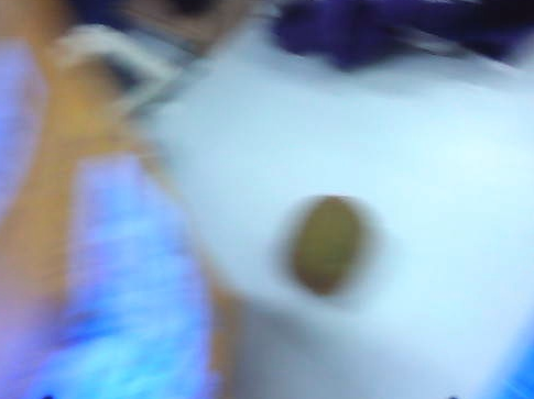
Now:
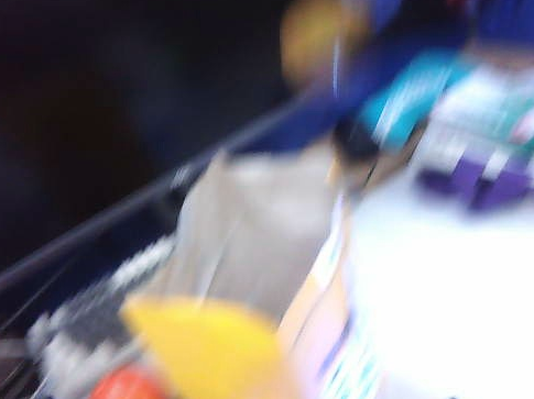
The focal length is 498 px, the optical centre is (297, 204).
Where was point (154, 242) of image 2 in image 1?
out of view
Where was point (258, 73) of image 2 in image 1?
out of view
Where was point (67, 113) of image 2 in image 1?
out of view
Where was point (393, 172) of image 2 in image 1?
[219, 27]
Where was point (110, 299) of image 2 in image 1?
out of view
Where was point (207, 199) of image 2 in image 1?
out of view
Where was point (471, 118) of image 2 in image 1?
out of view
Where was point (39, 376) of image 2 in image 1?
out of view
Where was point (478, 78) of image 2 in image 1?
out of view
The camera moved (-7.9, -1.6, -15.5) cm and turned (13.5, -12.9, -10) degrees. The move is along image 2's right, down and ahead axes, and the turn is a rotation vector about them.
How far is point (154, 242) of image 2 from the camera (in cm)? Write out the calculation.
Same point in image 1: out of view, so can't triangulate
Depth by eye ≈ 74.6 cm
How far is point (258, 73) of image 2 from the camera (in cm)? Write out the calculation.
Same point in image 1: out of view, so can't triangulate
Depth by eye ≈ 61.3 cm
